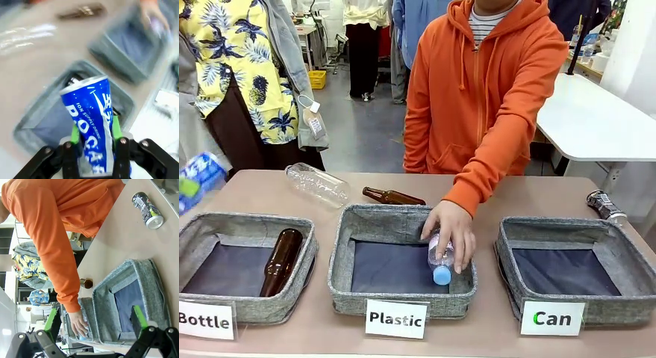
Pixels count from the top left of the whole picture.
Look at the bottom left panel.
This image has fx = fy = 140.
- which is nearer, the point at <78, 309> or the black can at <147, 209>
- the black can at <147, 209>
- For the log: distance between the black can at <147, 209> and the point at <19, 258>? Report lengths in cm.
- 129.9 centimeters
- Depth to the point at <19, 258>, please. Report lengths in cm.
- 125.9 centimeters
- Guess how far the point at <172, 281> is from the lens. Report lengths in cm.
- 28.1 centimeters
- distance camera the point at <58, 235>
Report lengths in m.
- 0.468 meters
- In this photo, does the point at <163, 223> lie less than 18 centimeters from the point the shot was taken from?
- no
